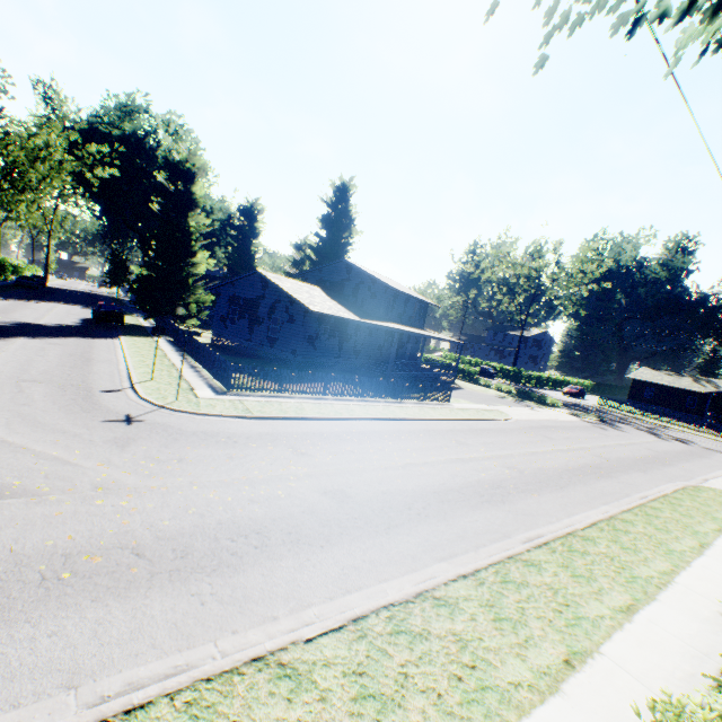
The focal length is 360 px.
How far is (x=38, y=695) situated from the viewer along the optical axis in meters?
3.51

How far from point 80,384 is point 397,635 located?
1375cm

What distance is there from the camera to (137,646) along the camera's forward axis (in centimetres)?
416

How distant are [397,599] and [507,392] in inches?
1453

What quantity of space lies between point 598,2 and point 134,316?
143 ft

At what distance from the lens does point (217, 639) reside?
4.46m

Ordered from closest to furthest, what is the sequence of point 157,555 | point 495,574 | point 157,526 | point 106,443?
point 157,555 < point 157,526 < point 495,574 < point 106,443

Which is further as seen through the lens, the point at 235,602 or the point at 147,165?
the point at 147,165

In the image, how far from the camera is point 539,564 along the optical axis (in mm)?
7328

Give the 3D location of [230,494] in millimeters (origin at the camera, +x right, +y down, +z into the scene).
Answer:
(-2797, 2870, 7750)

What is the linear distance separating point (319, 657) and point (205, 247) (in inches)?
2652

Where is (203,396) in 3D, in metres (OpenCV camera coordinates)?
(-6.24, 1.41, 14.31)

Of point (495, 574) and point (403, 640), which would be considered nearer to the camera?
point (403, 640)

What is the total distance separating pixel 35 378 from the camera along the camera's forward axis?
41.5 feet

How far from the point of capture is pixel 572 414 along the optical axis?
31984 mm

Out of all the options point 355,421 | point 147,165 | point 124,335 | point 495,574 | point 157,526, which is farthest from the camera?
point 147,165

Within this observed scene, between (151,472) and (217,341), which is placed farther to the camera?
(217,341)

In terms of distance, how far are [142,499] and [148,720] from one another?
13.9 ft

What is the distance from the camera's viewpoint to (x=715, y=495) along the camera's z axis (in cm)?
1513

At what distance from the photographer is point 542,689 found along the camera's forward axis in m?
4.54

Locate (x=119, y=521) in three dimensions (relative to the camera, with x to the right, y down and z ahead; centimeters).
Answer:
(-414, 275, 618)

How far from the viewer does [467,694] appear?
428 centimetres

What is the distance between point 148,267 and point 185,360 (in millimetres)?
15194
